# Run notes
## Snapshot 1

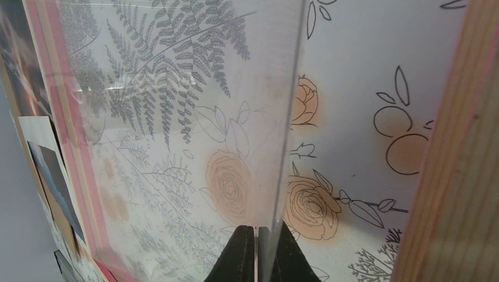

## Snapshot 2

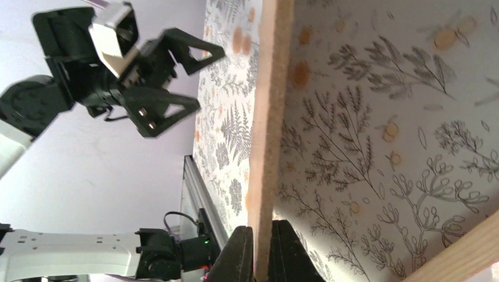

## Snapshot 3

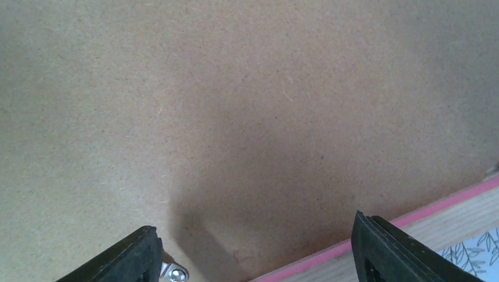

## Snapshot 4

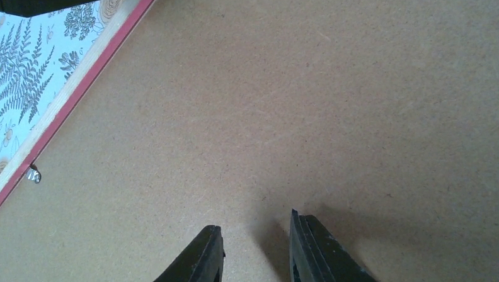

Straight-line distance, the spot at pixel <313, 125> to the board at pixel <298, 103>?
1.1 cm
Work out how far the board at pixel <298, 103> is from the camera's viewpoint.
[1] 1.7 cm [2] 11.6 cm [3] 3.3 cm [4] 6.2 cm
2
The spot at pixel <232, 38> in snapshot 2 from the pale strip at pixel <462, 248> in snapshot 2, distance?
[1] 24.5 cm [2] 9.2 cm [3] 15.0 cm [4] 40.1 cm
4
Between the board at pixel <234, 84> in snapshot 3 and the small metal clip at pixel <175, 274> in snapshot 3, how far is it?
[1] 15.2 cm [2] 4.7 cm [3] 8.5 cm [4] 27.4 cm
3
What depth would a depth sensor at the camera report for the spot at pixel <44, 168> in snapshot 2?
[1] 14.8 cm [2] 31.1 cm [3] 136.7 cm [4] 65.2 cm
4
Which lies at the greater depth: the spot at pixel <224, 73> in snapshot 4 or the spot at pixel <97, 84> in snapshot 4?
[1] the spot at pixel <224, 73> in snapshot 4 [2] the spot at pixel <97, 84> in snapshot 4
2
